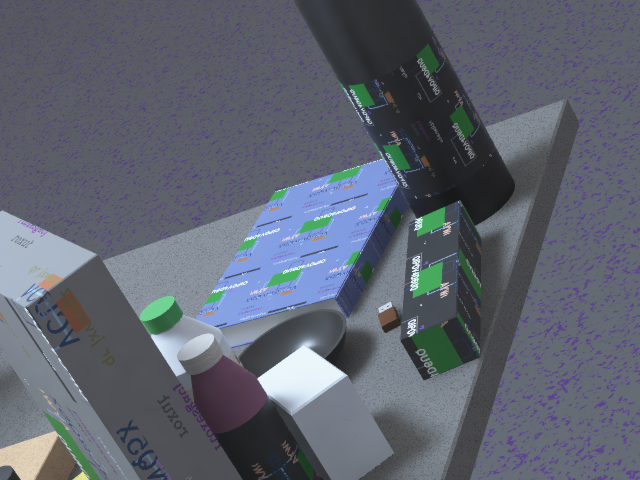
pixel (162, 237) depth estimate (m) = 4.37
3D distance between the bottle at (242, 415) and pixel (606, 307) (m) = 1.79
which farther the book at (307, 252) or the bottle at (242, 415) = book
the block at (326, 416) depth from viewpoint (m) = 1.53
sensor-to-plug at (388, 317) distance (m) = 1.73
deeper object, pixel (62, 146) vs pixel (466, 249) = pixel (62, 146)
